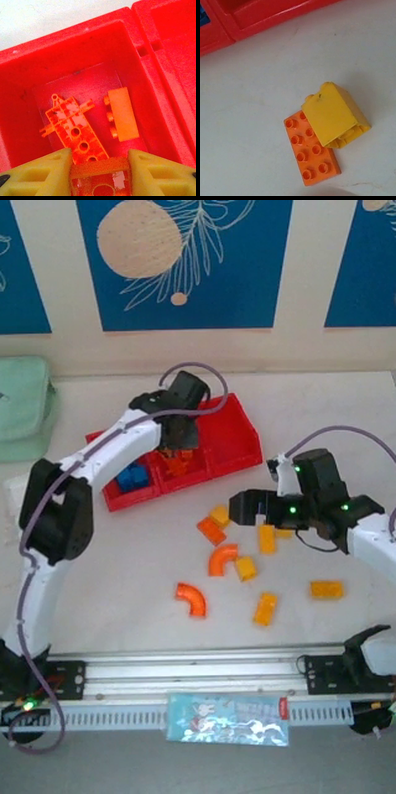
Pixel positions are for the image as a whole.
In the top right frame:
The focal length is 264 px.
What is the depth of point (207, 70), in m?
0.334
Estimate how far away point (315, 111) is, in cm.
20.0
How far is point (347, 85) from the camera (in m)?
0.221
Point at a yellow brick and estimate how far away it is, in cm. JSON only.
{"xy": [334, 115], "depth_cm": 19.0}
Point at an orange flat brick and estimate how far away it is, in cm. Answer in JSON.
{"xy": [311, 147], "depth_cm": 22.0}
